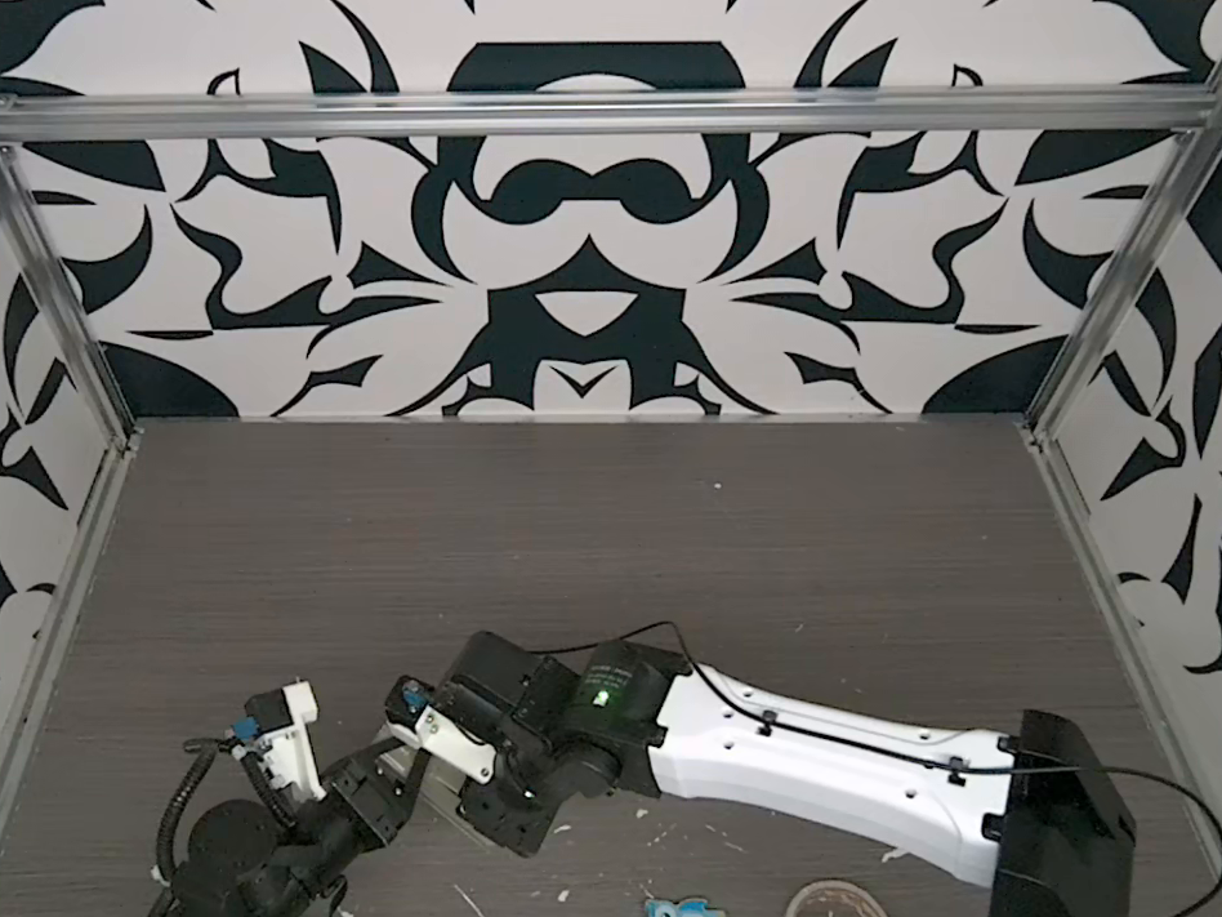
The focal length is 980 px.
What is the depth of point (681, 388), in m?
1.23
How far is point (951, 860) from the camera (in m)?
0.48
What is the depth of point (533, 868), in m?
0.88
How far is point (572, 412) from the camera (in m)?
1.27
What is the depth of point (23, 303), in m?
1.08
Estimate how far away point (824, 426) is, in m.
1.24
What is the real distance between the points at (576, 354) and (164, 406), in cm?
53.3
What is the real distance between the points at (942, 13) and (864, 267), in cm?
27.9
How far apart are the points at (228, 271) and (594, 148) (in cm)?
43.2
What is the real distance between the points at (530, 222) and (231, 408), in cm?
47.1
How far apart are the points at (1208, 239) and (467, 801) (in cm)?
93.3
